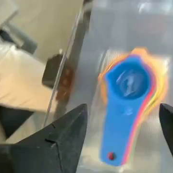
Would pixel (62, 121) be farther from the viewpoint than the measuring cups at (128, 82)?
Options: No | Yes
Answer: No
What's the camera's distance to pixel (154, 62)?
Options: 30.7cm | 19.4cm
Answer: 19.4cm
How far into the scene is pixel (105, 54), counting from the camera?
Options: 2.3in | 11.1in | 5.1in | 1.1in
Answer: 11.1in
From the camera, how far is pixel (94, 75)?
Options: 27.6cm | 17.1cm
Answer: 27.6cm
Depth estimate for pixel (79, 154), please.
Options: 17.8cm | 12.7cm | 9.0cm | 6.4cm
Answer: 9.0cm
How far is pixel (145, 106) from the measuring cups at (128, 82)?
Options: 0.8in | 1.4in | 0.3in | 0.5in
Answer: 1.4in
